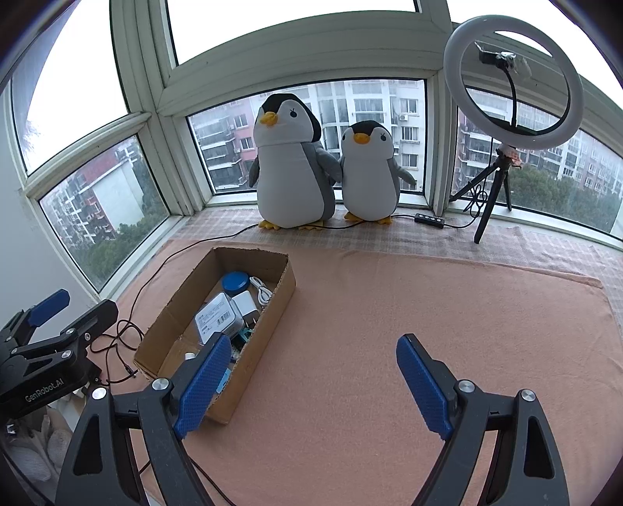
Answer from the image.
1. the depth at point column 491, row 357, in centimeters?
about 25.3 cm
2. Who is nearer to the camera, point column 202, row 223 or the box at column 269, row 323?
the box at column 269, row 323
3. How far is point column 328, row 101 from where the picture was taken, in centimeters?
about 44.0 cm
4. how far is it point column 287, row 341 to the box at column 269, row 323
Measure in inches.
about 1.5 in
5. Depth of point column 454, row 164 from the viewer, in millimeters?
about 425 mm
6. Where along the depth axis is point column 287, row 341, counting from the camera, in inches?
about 13.2 in
